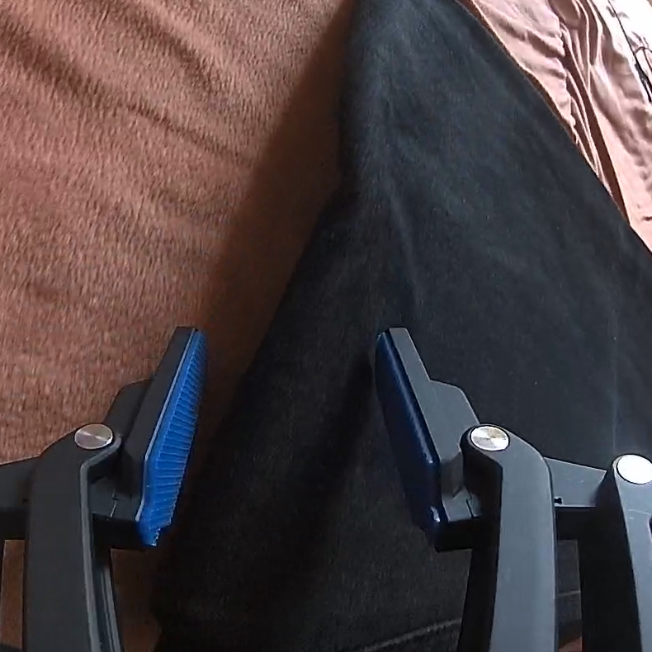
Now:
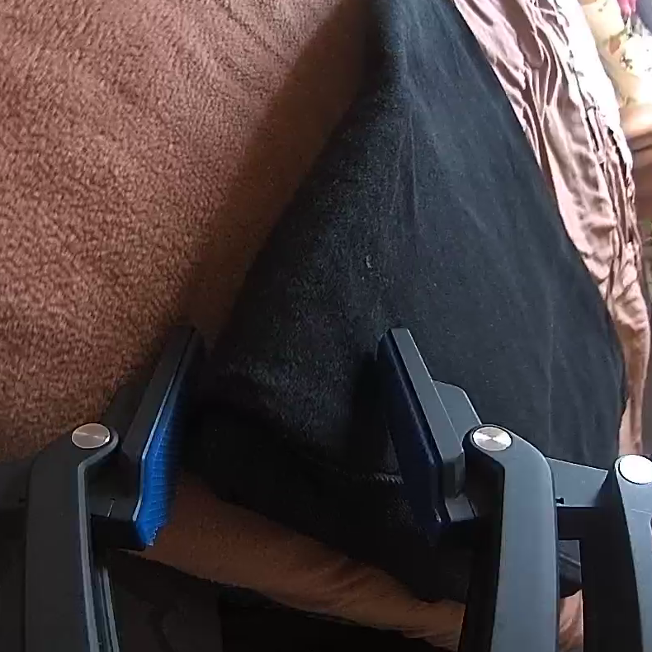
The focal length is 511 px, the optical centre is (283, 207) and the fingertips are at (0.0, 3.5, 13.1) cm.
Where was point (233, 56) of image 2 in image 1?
[175, 184]
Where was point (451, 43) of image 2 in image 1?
[460, 54]
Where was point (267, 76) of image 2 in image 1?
[223, 191]
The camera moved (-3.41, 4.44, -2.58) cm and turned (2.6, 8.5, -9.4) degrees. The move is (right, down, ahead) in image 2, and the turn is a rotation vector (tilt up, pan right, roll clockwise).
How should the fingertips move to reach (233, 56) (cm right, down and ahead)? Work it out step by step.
Same point in image 1: (175, 184)
Lens distortion: small
Corrected for the turn = (175, 184) rotated by (-2.6, -8.5, 9.4) degrees = (97, 182)
Parallax in x = 97 - 233 = -136 px
Pixels from centre = 97 - 283 = -186 px
Depth = (focal length * move right - pixels from centre * move ahead) / parallax = (511 * (-3.41) - (-186) * (-2.58)) / (-136) = (-1742.51 - 479.88) / (-136) = -2222.39 / (-136) = 16.3 cm
Right of the camera ≈ -1.7 cm
Down from the camera ≈ -5.0 cm
From the fingertips = (right, down, depth) - fingertips = (-1.7, -5.0, 16.3) - (0.0, 3.5, 13.1) = (-1.7, -8.5, 3.2) cm
If I closed now, would that point be between the fingertips? no
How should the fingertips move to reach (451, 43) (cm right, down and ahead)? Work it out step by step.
Same point in image 1: (460, 54)
Lens distortion: too large to triangulate
Estimated depth ≈ 27.2 cm
Right of the camera ≈ 9.7 cm
Down from the camera ≈ -9.4 cm
From the fingertips = (right, down, depth) - fingertips = (9.7, -9.4, 27.2) - (0.0, 3.5, 13.1) = (9.7, -12.9, 14.1) cm
If I closed now, would that point be between the fingertips? no
